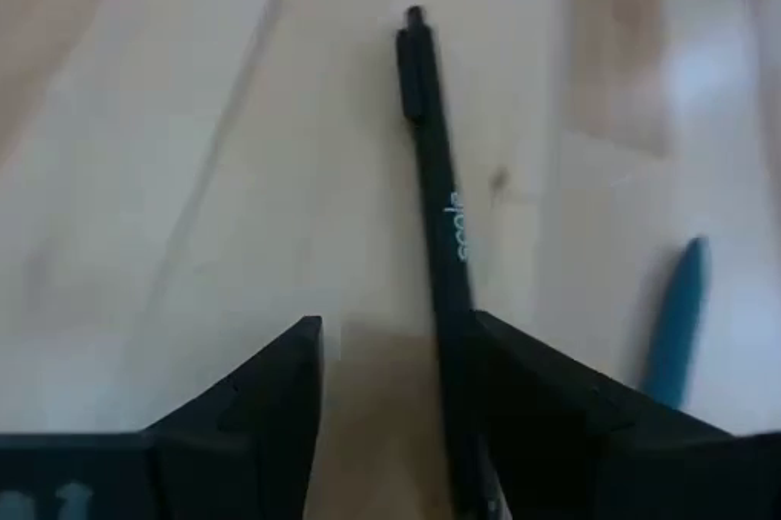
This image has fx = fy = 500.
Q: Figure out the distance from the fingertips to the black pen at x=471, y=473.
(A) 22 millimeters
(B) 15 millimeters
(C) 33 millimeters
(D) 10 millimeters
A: (C)
